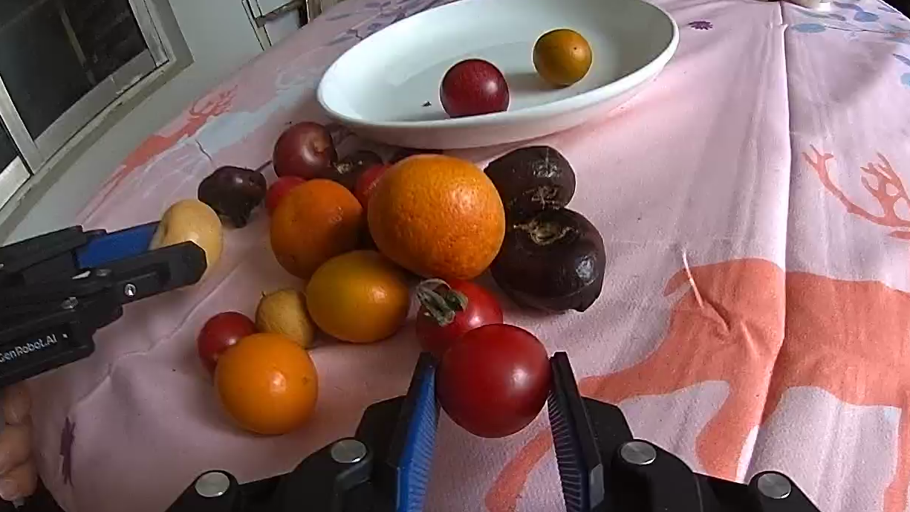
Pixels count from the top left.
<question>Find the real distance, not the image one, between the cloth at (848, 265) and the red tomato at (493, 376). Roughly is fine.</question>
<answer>15 cm</answer>
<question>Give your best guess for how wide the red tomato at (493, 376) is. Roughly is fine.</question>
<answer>3 cm</answer>
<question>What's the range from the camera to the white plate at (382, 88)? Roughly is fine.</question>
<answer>33 cm</answer>
